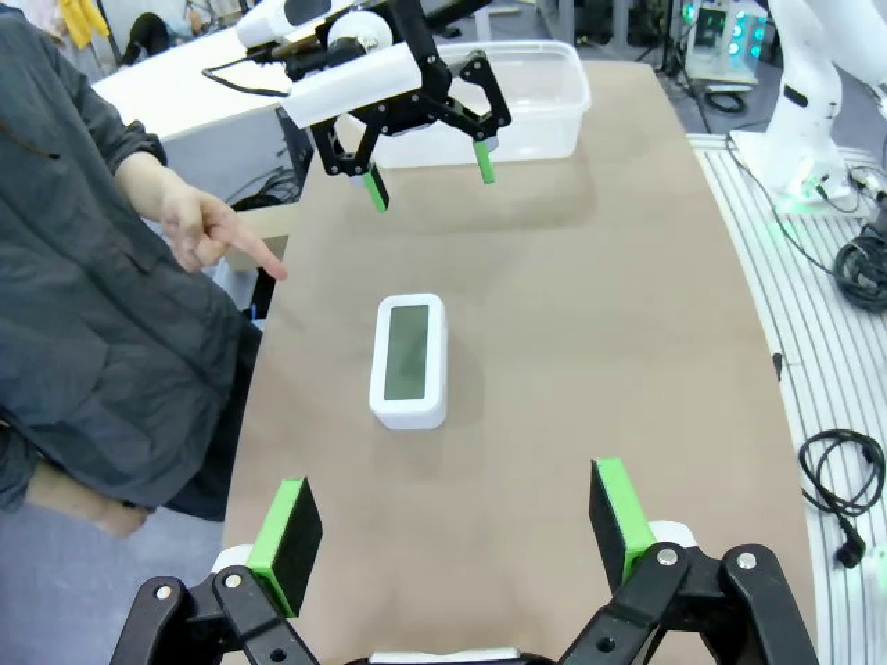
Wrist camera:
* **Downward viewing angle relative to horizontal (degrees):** 57
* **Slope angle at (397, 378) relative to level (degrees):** 1
